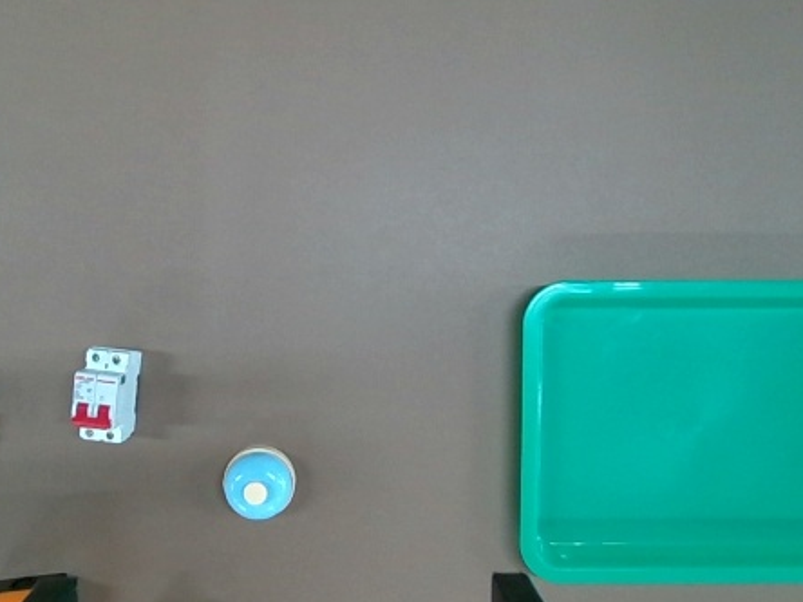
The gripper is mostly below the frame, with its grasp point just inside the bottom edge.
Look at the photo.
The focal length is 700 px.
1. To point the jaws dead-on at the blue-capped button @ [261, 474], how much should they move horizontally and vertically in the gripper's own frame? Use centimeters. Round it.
Left by 4 cm, then down by 11 cm.
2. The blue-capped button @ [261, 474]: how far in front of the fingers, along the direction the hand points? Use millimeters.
Roughly 424 mm.
